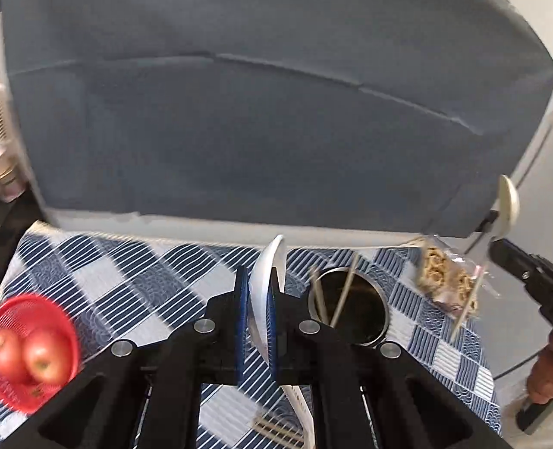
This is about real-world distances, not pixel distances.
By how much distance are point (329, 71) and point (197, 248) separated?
1.198 feet

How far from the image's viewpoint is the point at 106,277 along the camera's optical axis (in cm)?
37.0

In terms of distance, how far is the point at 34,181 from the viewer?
0.369 metres

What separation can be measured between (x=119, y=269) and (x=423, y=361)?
574mm

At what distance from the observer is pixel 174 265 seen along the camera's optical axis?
1.406 ft

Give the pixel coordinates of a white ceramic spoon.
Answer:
(266, 274)

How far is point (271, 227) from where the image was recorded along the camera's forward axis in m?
0.542

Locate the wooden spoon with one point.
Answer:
[507, 205]

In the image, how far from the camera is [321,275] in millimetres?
291

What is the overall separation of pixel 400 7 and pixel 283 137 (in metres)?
0.279

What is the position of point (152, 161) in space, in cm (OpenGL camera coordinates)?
(-20.2, 10.2, -39.2)

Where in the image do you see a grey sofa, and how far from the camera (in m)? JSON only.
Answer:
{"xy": [255, 101], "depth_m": 0.343}

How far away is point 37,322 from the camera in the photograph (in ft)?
0.772

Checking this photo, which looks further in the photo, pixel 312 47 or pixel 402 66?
pixel 402 66

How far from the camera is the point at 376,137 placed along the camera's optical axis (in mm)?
409

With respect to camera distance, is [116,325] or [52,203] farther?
[52,203]

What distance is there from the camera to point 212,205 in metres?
0.483

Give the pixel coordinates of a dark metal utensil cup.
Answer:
(350,312)

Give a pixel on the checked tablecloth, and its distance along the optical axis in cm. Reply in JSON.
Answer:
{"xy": [152, 274], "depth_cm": 40.5}

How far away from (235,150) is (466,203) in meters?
0.603

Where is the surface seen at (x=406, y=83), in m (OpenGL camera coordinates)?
(0.211, 0.215, -0.338)

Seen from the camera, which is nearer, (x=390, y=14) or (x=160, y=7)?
(x=160, y=7)
